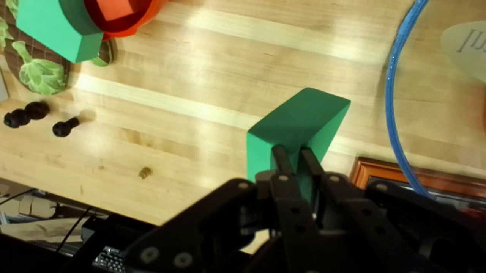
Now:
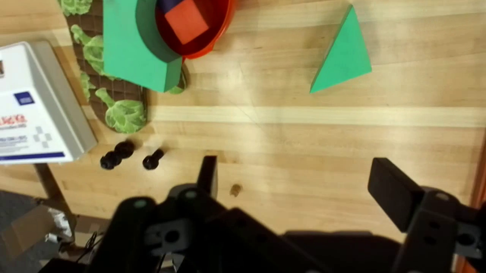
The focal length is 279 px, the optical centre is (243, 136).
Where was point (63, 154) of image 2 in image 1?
out of view
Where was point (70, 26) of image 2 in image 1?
out of view
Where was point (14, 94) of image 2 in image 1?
out of view
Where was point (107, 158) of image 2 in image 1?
[13, 116]
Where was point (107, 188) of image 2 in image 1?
[12, 146]
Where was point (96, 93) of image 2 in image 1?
[13, 45]
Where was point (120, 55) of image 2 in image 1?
[35, 14]
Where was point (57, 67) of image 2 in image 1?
out of view
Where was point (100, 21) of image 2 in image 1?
out of view
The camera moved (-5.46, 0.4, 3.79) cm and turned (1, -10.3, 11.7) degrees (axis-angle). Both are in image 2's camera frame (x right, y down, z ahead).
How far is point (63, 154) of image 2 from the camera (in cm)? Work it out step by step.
Match in image 1: out of view, so can't triangulate
Depth ~ 49.1 cm
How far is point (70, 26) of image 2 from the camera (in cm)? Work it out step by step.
Match in image 1: out of view, so can't triangulate
Depth ~ 41.6 cm
